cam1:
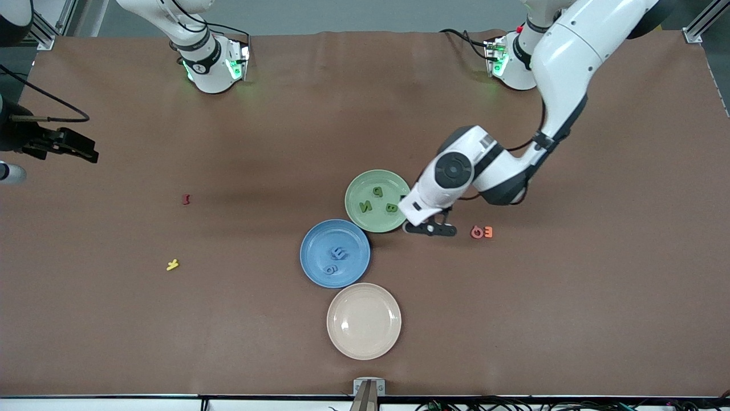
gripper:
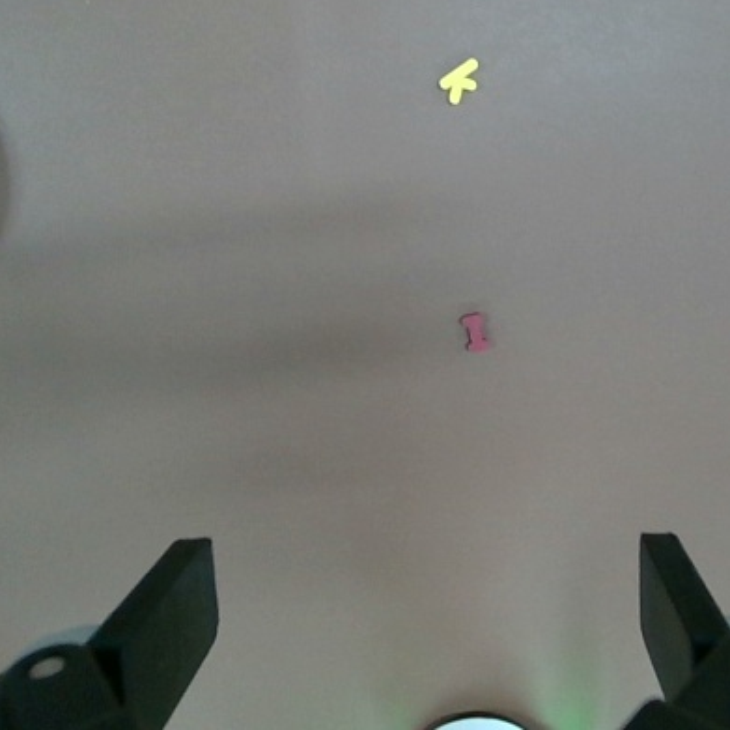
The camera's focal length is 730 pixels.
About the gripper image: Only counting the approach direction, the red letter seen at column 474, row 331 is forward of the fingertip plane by 44 cm.
